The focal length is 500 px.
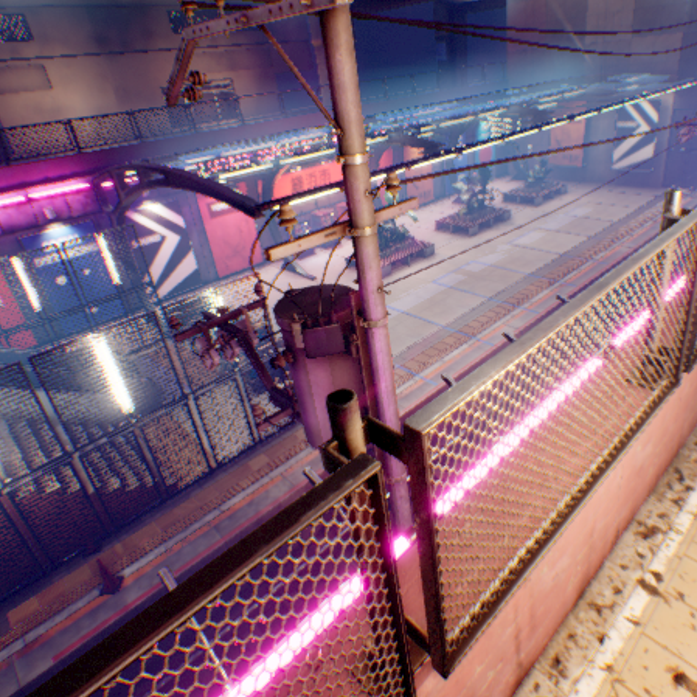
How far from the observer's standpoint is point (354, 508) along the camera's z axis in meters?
1.30

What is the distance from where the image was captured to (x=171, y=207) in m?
23.5

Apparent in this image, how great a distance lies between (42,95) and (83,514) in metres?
35.7

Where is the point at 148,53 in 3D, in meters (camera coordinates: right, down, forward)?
(-15.32, -23.07, 39.16)

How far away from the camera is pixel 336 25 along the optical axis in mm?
3130

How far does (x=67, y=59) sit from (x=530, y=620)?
45.3m

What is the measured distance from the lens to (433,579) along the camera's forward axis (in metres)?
1.62

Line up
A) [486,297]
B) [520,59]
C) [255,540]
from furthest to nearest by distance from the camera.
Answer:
[520,59] → [486,297] → [255,540]

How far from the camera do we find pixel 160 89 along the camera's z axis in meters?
40.5

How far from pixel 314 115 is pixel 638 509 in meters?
27.2

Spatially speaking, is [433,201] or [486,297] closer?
[486,297]

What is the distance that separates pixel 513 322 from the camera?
724 inches

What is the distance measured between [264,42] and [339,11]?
161 feet

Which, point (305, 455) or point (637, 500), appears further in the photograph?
point (305, 455)

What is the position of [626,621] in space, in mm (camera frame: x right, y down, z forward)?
(1701, 1651, 2956)

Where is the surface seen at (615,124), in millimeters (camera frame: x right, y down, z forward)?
(17704, -14800, 30284)

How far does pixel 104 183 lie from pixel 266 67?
31.3m

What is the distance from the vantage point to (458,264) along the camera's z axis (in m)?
24.0

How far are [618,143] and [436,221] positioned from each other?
560 inches

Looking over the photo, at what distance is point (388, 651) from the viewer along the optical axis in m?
1.64

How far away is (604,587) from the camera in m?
3.12

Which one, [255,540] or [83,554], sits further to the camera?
[83,554]

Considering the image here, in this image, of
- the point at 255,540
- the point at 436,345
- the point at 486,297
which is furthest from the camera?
the point at 486,297
